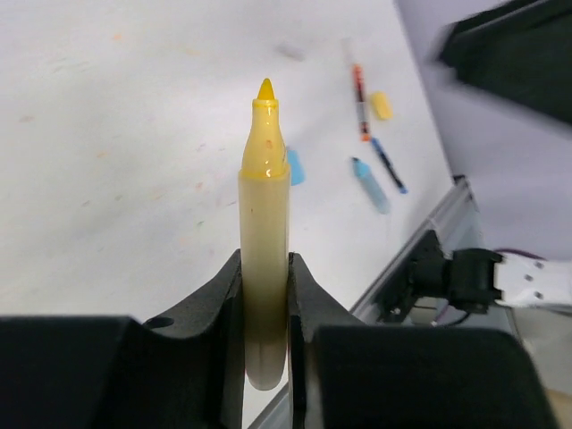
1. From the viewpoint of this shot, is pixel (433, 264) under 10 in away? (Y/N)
N.
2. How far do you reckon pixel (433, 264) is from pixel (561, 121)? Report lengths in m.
0.492 m.
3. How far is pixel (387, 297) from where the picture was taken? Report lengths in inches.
20.8 in.
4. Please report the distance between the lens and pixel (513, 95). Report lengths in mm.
88 mm.
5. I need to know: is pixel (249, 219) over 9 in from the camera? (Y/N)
N.
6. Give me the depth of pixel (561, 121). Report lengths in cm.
8.6 cm.
